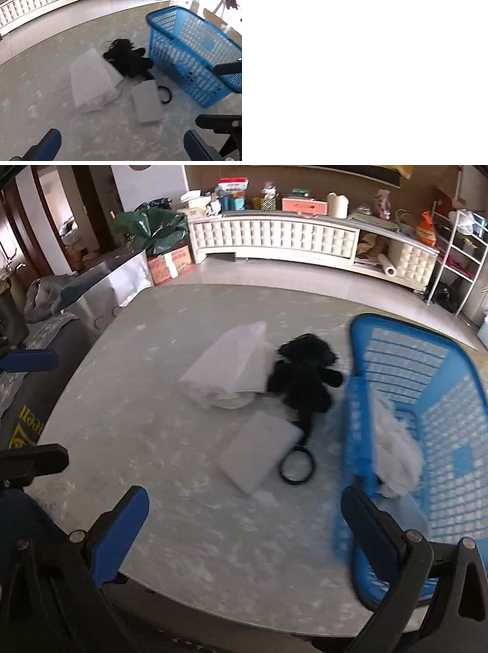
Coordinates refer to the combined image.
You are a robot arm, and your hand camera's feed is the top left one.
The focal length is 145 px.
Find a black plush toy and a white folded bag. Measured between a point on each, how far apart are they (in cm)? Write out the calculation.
Black plush toy: at (128, 61), depth ~ 35.1 cm
White folded bag: at (91, 82), depth ~ 31.1 cm
Gap in the image plane ~ 10.0 cm
Depth gap = 35.1 - 31.1 = 4.0 cm
Straight-line distance = sqrt(gap in the image plane**2 + depth gap**2) = sqrt(10.0**2 + 4.0**2) = 10.8 cm
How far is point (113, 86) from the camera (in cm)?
30.3
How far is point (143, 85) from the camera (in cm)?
32.4
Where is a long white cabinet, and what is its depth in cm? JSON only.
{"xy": [36, 0], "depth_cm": 109.0}
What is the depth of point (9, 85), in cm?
33.3
